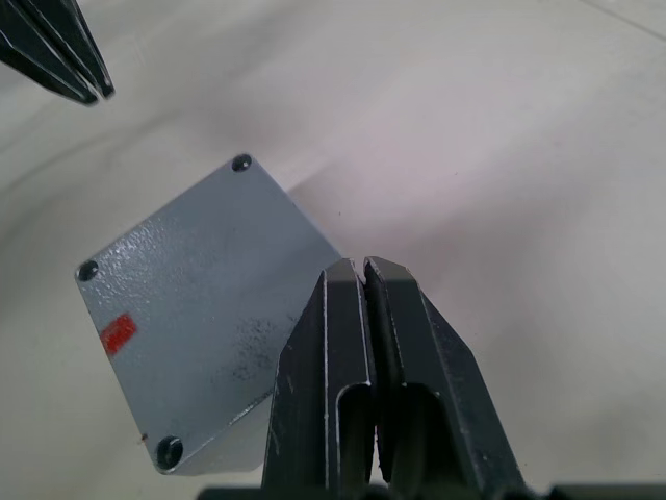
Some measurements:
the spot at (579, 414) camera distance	123 millimeters.
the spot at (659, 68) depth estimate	178 millimeters.
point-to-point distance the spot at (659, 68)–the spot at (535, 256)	111 millimeters.
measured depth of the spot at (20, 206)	240 millimeters.
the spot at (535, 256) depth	151 millimeters.
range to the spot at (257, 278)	116 millimeters.
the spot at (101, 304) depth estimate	127 millimeters.
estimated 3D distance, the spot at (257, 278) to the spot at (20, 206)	209 millimeters.
